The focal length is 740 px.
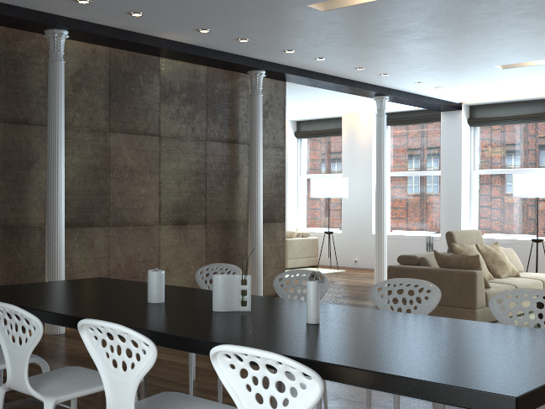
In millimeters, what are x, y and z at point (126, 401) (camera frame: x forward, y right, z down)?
(2684, -532, 716)

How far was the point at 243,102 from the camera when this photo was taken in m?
9.46

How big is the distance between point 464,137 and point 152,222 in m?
7.04

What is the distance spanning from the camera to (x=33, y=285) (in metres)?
4.61

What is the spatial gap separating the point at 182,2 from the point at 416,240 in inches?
333

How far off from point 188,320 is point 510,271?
6536 millimetres

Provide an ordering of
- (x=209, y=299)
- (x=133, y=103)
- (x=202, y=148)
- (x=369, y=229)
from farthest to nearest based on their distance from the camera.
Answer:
(x=369, y=229) → (x=202, y=148) → (x=133, y=103) → (x=209, y=299)

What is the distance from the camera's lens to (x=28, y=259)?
278 inches

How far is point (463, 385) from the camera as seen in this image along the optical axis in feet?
7.26

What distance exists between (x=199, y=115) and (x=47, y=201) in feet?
8.17

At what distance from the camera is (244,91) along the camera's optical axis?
31.1ft

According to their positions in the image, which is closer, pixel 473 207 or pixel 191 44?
pixel 191 44

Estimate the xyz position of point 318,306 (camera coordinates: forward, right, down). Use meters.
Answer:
(3.27, 0.20, 0.45)

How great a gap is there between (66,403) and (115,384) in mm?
2062

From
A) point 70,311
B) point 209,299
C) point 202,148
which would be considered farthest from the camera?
point 202,148

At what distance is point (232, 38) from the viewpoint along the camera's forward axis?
309 inches

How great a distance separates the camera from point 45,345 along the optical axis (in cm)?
639

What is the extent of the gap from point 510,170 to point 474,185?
671 mm

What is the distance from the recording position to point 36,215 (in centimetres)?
711

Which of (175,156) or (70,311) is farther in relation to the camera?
(175,156)

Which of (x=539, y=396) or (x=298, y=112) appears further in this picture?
(x=298, y=112)

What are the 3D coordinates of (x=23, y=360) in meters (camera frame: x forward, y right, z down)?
(3.12, -1.06, 0.67)

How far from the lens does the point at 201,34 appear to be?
7637 mm
